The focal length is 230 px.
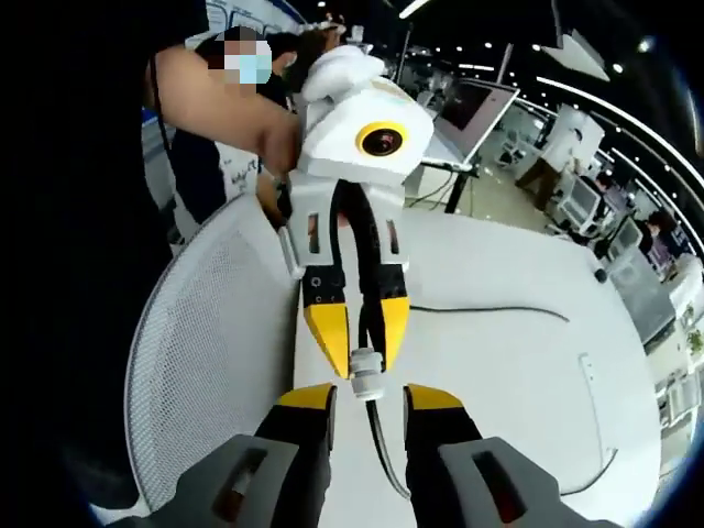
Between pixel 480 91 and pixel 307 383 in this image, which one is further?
pixel 480 91

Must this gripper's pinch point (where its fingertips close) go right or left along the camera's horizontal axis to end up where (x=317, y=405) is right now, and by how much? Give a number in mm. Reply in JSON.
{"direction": "left", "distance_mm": 22}

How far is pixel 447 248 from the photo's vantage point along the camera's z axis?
48.5 centimetres

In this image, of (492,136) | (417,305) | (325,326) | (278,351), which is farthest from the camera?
(492,136)

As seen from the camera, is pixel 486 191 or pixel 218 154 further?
pixel 486 191

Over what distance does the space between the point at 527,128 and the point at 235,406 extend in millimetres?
5242

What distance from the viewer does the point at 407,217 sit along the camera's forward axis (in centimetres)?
53.8

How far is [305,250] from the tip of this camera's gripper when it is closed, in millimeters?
83

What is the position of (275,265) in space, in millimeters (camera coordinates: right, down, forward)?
(-129, -11, 337)

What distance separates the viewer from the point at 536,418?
0.792 ft

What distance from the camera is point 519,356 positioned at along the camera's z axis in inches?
12.65

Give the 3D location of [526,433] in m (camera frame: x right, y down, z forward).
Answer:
(0.256, 0.249, 0.226)

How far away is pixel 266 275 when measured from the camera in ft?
1.035

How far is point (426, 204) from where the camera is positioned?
6.343ft

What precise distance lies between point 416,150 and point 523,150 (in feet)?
14.216

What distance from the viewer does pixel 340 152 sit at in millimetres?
116

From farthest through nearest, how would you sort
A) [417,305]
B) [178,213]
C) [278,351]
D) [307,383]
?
[178,213]
[417,305]
[278,351]
[307,383]

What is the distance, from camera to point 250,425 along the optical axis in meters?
0.211

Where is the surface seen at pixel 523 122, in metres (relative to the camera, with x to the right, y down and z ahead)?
(3.136, -2.909, 2.981)

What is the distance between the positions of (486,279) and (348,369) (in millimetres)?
412

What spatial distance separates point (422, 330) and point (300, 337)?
0.599 ft

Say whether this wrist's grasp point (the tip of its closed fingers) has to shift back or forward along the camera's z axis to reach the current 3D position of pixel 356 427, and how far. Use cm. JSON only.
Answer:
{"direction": "forward", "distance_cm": 11.5}

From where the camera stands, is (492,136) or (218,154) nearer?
(218,154)

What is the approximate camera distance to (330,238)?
140mm

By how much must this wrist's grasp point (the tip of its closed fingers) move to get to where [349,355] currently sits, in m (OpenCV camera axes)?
(-0.011, -0.014, 0.005)

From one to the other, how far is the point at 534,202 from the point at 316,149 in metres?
3.681

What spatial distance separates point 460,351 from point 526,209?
10.036 feet
